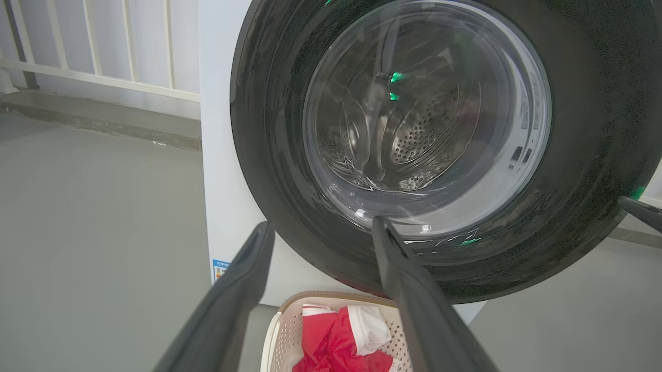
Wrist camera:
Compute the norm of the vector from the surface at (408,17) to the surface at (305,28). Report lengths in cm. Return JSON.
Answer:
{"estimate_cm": 11.9}
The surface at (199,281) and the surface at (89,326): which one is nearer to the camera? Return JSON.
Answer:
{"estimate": "surface at (89,326)"}
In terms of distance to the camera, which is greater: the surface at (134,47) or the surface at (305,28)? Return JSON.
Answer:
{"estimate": "surface at (134,47)"}
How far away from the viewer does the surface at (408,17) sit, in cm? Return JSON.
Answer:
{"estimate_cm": 28.4}
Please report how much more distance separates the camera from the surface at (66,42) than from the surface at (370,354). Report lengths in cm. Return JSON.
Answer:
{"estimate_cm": 48.6}
